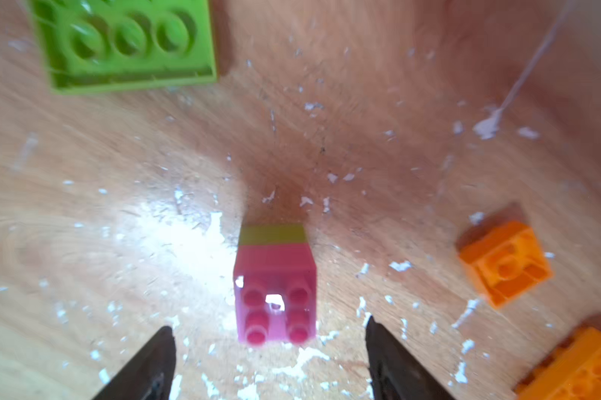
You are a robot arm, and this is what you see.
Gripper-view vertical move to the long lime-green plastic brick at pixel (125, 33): up
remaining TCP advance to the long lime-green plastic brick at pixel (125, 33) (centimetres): 5.3
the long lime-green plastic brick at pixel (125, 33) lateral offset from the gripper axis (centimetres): left: 5.9
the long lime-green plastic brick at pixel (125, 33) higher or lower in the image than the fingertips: higher
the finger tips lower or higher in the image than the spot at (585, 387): higher
